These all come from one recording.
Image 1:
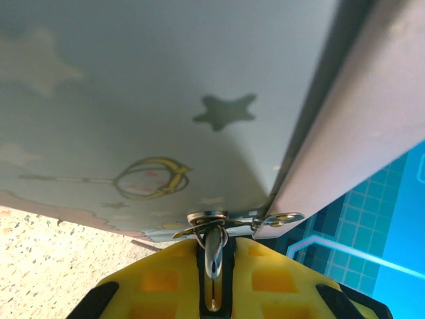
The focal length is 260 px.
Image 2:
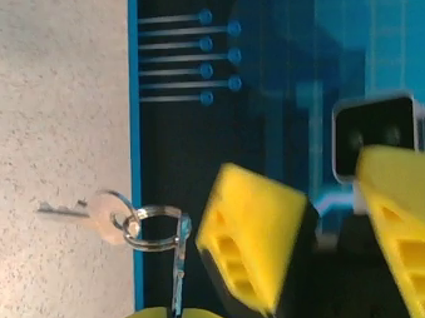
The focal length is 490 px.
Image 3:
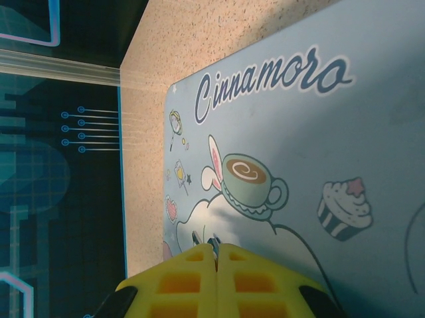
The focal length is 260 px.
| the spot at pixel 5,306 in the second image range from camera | 350 mm |
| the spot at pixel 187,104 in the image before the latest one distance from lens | 685 mm |
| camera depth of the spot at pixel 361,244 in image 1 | 615 mm |
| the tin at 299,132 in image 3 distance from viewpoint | 84 mm |
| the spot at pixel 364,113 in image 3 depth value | 68 mm |
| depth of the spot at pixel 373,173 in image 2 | 149 mm |
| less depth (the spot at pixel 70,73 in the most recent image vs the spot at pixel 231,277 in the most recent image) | The spot at pixel 231,277 in the most recent image |
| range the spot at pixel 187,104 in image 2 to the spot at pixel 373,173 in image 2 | 548 mm |
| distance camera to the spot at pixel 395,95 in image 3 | 63 mm |
